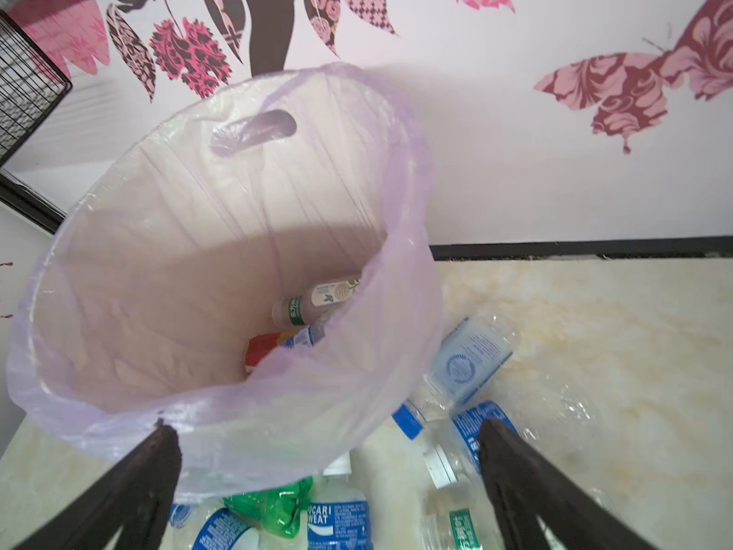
The distance between the lens and the surface at x=94, y=511 is 5.9 cm.
The z-distance from the camera to the surface at x=363, y=178 is 29.1 cm.
Comparing the surface at x=604, y=387 and the surface at x=536, y=29, the smaller distance from the camera belongs to the surface at x=536, y=29.
The distance from the surface at x=94, y=511 to the surface at x=604, y=387 is 44.1 cm.
In the comparison between the surface at x=218, y=534 and the surface at x=227, y=461, the closer to the camera is the surface at x=227, y=461.
The distance from the camera to the surface at x=421, y=184 is 15.1 cm.
